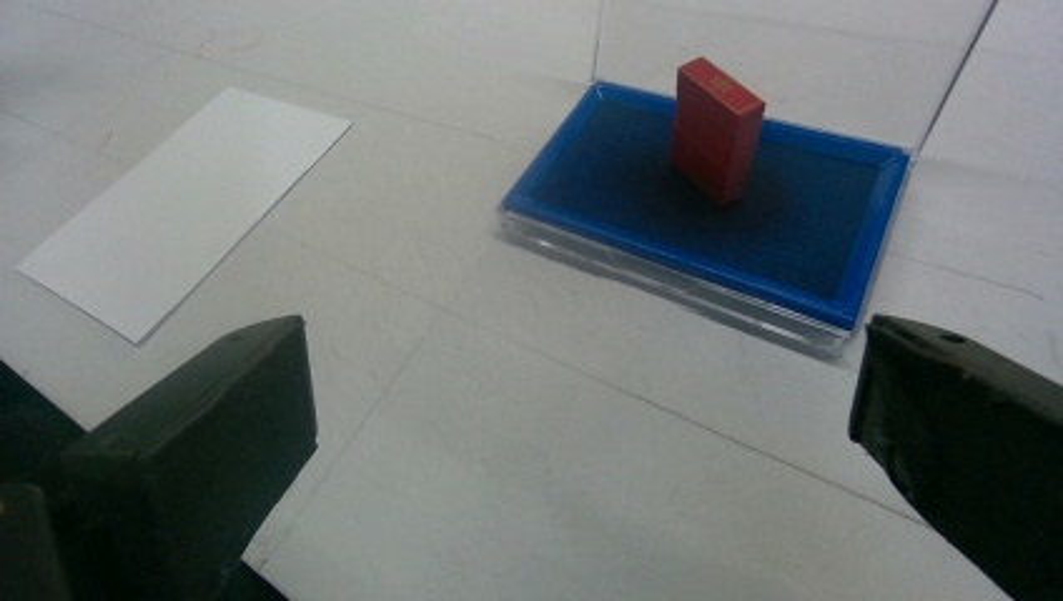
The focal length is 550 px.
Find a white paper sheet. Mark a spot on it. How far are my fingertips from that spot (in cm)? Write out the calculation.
Where the fingertips would meet: at (573, 331), depth ≈ 11.2 cm
White paper sheet: at (131, 256), depth ≈ 26.3 cm
Forward = object depth - fingertip depth = 26.3 - 11.2 = 15.1 cm
Right of the fingertips ≈ -20.3 cm
Down from the fingertips ≈ -2.7 cm
Straight-line distance = √(forward² + right² + down²) = √(15.1² + (-20.3)² + (-2.7)²) = 25.4 cm
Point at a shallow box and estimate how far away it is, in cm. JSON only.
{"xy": [851, 63], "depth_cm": 25.7}
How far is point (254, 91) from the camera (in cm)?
32.6
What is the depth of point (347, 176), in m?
0.269
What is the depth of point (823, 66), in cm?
25.9
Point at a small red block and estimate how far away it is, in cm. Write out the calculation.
Pixel: (718, 106)
Edges: (711, 196), (722, 73)
Size in the image = √((722 - 711)² + (196 - 73)²) = 123 px
True size ≈ 4.3 cm
Distance from the camera = focal length × true size / size in the image = 550 × 4.3 / 123 = 19.2 cm
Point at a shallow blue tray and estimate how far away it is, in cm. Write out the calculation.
Pixel: (783, 249)
Edges: (549, 141), (879, 251)
Size in the image = √((879 - 549)² + (251 - 141)²) = 348 px
True size ≈ 13.2 cm
Distance from the camera = focal length × true size / size in the image = 550 × 13.2 / 348 = 20.9 cm
